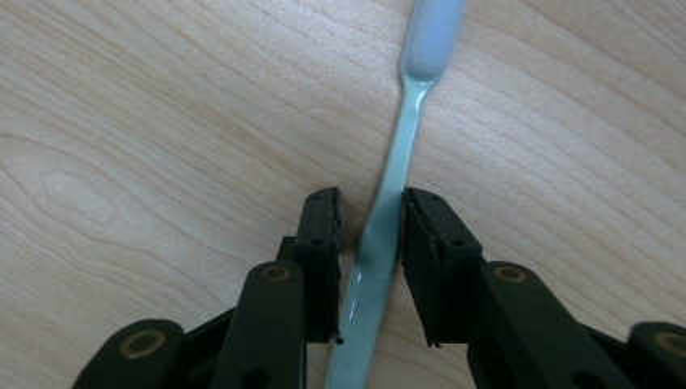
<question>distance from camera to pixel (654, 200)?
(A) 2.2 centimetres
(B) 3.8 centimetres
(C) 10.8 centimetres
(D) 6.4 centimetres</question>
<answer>C</answer>
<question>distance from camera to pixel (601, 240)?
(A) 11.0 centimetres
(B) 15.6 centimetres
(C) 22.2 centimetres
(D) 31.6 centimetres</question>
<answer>A</answer>
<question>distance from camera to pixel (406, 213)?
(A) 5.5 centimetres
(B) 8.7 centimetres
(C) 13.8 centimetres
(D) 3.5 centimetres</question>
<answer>B</answer>
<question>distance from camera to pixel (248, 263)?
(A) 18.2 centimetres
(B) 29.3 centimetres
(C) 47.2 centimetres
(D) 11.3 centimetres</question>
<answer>D</answer>
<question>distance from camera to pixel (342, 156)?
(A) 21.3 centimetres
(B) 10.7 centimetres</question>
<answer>B</answer>
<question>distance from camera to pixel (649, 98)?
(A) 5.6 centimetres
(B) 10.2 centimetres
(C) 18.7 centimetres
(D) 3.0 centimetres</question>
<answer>B</answer>
